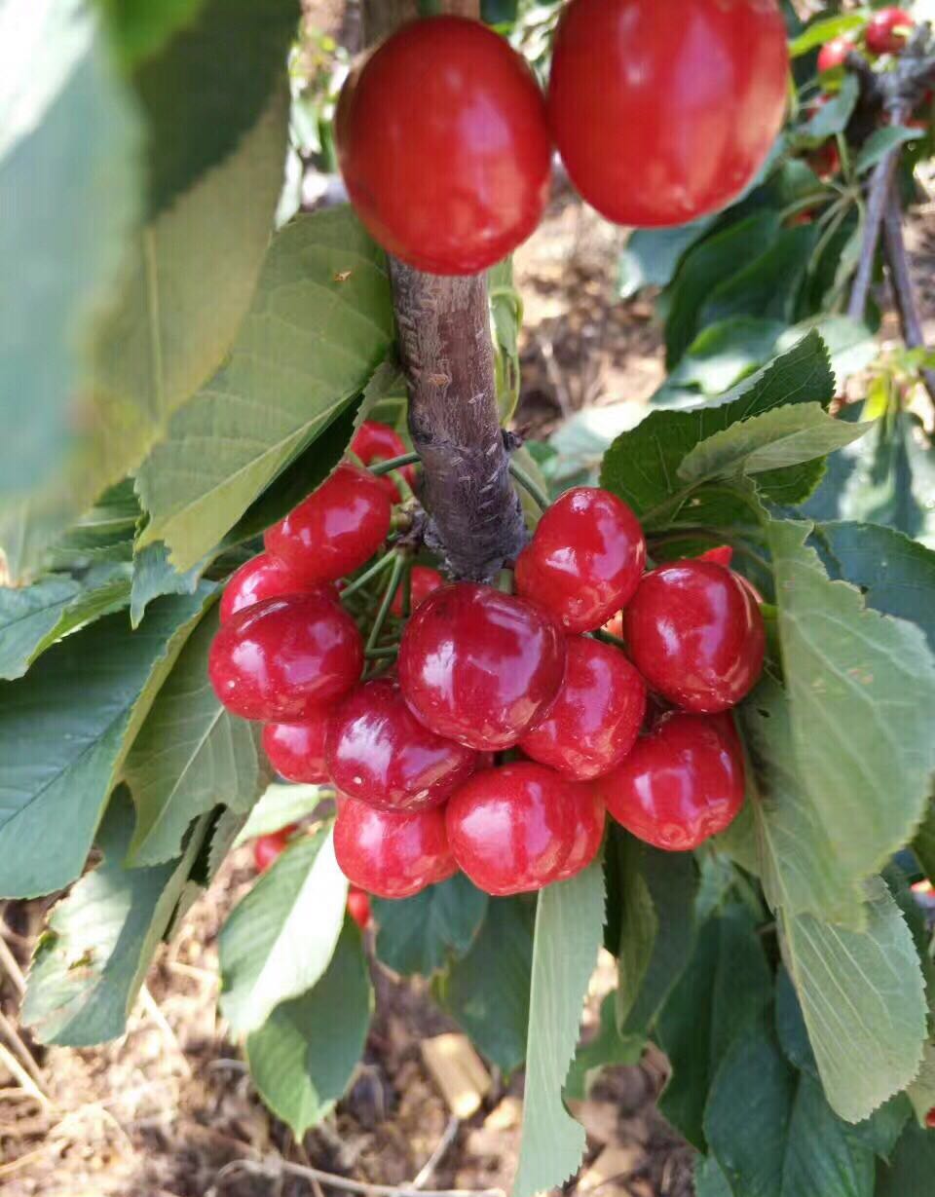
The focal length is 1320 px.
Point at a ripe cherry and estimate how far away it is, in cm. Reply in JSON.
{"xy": [445, 146], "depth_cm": 13.2}
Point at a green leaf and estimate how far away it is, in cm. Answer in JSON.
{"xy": [271, 383], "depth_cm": 17.3}
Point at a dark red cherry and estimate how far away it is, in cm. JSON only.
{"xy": [480, 664], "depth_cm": 18.5}
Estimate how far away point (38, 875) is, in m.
0.24
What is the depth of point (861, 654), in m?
0.17
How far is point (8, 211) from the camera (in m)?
0.10
